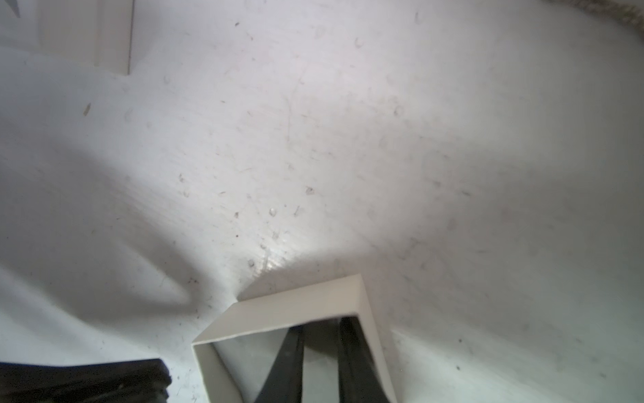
I want to know how far the spot at column 351, row 260 is from the camera. Round it.

around 11 cm

Give me the direct distance from the spot at column 550, row 138 to the spot at column 393, row 297. Round it.

around 8 cm

Let me know the depth of the spot at column 546, row 83. Round it.

around 8 cm

What is the distance between the camera and the spot at column 49, row 126? Round it.

around 13 cm

How far back from the lens is the spot at column 550, row 138? Round it.

around 9 cm

how far away is the spot at column 583, row 269 from the camera in this shot
Round it.

around 9 cm

